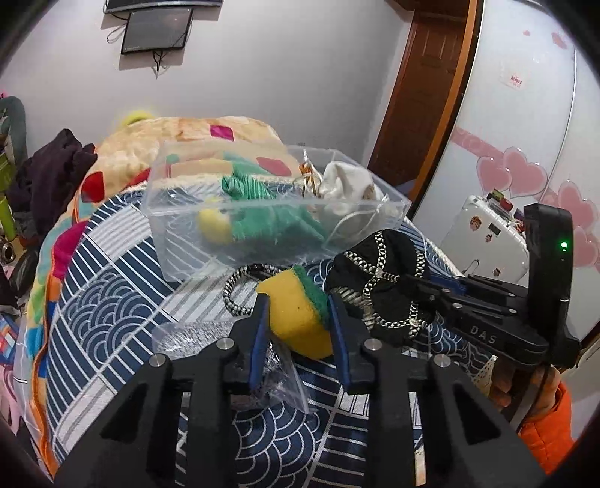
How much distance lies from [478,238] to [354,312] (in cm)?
78.4

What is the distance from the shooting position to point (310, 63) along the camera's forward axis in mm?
1341

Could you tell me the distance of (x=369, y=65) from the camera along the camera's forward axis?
5.131 feet

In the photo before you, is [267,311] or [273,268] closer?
[267,311]

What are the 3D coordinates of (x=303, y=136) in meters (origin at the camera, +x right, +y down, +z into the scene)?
(0.022, -0.891, 1.781)

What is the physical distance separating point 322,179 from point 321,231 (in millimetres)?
74

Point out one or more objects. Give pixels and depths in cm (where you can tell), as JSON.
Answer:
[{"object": "green knit cloth", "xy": [263, 218], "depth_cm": 16.7}, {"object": "folded blanket", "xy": [188, 131], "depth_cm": 60.9}, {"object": "bin", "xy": [169, 240], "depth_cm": 14.3}, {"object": "bed", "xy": [113, 300], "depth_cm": 13.5}, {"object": "clear plastic bag", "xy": [188, 334]}, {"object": "sponge", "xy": [300, 315], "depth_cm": 11.4}]

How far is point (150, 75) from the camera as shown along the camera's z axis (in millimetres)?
862

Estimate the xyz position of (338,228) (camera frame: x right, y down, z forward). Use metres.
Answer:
(0.035, -0.013, 0.214)

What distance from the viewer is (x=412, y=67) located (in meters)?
1.498

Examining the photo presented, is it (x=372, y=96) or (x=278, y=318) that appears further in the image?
(x=372, y=96)

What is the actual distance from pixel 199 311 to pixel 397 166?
2223 mm

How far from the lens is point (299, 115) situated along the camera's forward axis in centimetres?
161.9

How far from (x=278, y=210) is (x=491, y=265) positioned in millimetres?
832

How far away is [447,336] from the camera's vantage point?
0.185m

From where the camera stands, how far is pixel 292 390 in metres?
0.110

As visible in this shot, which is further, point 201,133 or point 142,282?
point 201,133

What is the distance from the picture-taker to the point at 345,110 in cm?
180.7
